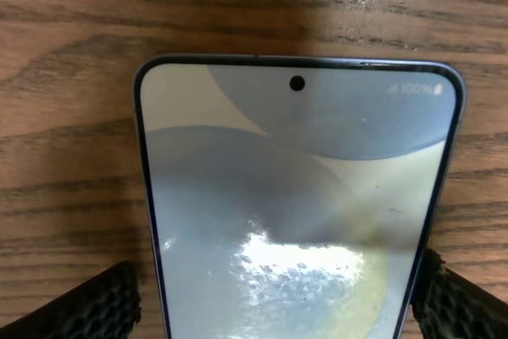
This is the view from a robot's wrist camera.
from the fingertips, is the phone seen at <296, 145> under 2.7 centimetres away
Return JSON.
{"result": false}
